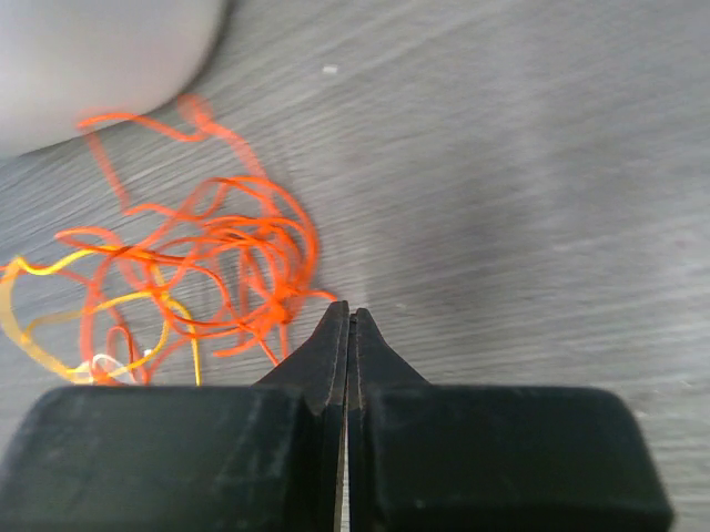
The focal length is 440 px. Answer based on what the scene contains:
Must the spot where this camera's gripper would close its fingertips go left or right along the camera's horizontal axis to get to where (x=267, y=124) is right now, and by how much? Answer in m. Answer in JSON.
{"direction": "left", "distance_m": 0.035}

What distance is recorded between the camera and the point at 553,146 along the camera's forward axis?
0.463 ft

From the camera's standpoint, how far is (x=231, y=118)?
7.64 inches

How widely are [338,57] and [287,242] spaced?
7.7 cm

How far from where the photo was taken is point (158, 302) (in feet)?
0.74

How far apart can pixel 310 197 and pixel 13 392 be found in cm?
26.7

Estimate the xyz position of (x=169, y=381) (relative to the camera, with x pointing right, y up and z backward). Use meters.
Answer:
(-0.099, -0.061, -0.228)

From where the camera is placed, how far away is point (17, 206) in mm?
270

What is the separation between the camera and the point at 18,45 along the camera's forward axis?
0.419 ft

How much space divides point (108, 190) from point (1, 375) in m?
0.17

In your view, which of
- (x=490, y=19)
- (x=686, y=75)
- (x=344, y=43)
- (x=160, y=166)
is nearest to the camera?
(x=686, y=75)

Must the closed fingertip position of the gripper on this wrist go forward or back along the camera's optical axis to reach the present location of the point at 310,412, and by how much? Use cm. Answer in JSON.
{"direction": "back", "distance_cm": 10.7}

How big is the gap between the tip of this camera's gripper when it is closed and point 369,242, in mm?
36

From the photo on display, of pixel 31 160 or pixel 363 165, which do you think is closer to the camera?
pixel 363 165

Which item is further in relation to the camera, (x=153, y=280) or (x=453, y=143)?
(x=153, y=280)

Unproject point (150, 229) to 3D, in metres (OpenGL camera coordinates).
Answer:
(-0.106, 0.018, -0.223)

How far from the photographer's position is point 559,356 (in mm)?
146

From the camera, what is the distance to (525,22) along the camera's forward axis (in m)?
0.14

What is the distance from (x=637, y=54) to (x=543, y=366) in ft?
0.34

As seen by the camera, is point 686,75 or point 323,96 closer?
point 686,75

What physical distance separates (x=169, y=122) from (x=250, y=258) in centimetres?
8.1

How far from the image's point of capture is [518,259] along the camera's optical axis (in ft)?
0.49

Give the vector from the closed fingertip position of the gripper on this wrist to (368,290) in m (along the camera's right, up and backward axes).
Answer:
(0.008, 0.008, -0.025)

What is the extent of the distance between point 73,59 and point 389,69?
10.9 cm

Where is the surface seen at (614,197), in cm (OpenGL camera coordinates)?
(8.1, 2.1, -13.5)

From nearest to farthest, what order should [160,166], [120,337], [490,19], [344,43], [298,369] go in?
[298,369] → [490,19] → [344,43] → [160,166] → [120,337]

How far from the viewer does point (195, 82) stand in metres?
0.20
